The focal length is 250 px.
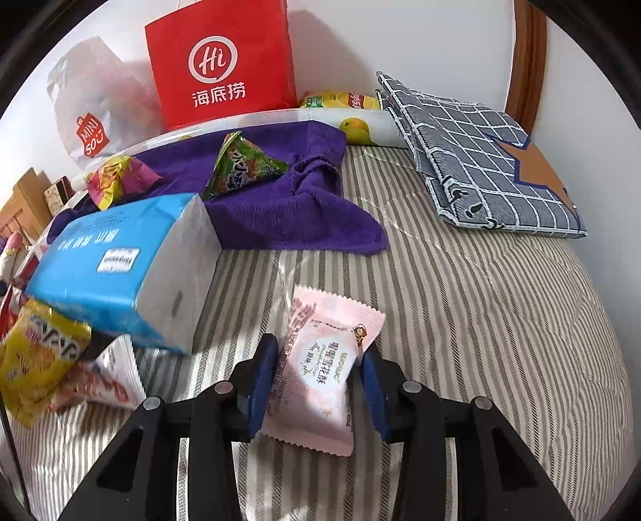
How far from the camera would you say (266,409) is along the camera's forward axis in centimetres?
9.8

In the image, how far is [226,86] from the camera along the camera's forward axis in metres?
0.273

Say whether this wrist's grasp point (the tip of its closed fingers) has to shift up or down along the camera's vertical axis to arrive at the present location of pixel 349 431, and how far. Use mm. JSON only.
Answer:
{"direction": "down", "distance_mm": 30}

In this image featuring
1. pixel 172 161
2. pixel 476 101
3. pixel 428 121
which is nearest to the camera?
pixel 428 121

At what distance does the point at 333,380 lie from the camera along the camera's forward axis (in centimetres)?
9.1

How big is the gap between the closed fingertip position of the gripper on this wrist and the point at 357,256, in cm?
7.2

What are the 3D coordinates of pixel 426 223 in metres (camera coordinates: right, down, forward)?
(0.095, -0.047, 0.194)

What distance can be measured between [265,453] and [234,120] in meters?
0.372

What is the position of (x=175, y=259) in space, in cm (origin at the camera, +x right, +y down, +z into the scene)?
(-7.2, -1.0, 11.1)

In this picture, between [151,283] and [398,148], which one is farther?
[398,148]

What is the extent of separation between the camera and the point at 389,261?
0.166 meters

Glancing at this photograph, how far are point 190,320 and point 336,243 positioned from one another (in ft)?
0.354

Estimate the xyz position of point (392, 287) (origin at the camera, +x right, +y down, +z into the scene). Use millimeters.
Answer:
(48, 6, 152)

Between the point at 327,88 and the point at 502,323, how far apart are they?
466mm

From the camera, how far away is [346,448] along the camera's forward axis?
91 mm

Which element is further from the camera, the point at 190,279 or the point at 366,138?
the point at 366,138

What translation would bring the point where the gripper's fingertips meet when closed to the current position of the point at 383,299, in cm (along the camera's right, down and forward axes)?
(4.0, -2.4, 1.7)

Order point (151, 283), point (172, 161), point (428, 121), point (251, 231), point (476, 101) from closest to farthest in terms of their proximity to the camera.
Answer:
point (151, 283) → point (251, 231) → point (428, 121) → point (172, 161) → point (476, 101)

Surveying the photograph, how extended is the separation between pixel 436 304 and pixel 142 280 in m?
0.161

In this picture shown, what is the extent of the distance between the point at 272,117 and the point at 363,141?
5.15 inches

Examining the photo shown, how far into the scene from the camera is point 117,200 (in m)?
0.211

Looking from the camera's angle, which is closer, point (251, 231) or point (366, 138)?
point (251, 231)

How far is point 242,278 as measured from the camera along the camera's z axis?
16.0 centimetres

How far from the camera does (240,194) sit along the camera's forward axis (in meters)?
0.221

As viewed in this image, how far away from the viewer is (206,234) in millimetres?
147

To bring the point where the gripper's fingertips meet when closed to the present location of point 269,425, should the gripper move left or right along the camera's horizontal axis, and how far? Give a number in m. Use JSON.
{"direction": "left", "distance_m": 0.023}

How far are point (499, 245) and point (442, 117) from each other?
0.750 feet
